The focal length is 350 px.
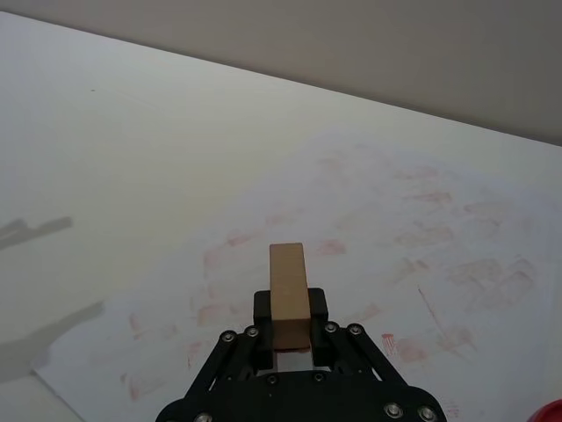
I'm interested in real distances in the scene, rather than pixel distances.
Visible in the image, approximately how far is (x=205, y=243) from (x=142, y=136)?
149 mm

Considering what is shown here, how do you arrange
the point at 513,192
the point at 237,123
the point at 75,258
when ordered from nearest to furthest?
1. the point at 75,258
2. the point at 513,192
3. the point at 237,123

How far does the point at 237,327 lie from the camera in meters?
0.182

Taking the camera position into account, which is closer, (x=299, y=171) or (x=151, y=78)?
(x=299, y=171)

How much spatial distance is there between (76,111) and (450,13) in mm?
369

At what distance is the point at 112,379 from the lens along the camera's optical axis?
0.529 feet

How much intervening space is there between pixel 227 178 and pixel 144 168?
7.1cm

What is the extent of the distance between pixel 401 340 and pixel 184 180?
0.189m

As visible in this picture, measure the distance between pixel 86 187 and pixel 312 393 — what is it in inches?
9.21

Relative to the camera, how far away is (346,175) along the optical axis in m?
0.282

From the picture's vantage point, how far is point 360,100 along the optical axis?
14.78 inches

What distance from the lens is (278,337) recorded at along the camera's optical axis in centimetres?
16.1

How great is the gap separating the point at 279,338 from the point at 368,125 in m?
0.246

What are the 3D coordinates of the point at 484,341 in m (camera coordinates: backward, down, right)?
(-0.180, 0.068, 0.107)

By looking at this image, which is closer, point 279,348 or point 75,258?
point 279,348

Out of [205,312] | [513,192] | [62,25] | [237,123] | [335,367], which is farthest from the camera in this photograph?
[62,25]

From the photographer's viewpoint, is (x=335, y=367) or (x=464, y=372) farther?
(x=464, y=372)

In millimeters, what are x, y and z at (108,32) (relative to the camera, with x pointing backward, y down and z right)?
(-506, -265, -253)

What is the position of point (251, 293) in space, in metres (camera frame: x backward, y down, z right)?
(-0.198, 0.047, -0.016)

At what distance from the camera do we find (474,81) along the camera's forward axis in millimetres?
331

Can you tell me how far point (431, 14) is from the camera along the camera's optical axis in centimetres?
31.4

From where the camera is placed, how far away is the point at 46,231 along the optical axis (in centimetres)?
22.9

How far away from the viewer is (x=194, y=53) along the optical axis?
46.0 cm
